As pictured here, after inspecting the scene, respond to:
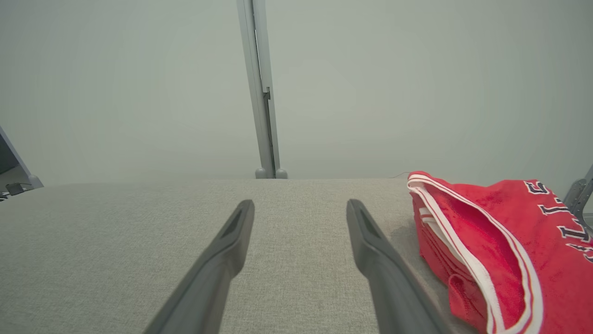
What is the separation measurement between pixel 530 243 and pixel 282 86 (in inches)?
24.48

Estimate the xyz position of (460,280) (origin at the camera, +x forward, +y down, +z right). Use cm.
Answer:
(20.4, 8.7, 15.0)

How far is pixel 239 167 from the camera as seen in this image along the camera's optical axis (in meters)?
0.814

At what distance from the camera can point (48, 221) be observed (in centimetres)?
37.0

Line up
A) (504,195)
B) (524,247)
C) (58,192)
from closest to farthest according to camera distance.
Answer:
(524,247) → (504,195) → (58,192)

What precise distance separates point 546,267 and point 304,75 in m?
0.618

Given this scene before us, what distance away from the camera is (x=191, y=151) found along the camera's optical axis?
0.797 m

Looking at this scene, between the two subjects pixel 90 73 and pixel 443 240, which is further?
pixel 90 73

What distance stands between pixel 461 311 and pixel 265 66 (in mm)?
668

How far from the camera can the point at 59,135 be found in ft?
2.652

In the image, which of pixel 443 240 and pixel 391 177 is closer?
pixel 443 240

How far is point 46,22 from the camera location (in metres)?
0.623

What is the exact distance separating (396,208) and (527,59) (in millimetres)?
599

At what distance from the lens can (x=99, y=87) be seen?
2.342 ft

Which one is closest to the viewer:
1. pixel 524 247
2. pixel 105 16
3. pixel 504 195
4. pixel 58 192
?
pixel 524 247

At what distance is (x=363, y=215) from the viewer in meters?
0.093

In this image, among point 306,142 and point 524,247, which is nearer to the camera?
point 524,247

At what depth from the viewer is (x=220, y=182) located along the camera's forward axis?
0.471m

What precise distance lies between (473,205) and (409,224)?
9.7cm

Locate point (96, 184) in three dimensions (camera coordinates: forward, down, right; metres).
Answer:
(0.509, -0.002, -0.449)

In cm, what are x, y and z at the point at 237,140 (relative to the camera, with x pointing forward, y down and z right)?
(76.6, -14.9, -19.4)

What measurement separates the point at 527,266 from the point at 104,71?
102.4cm

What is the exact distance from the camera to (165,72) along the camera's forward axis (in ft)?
2.217
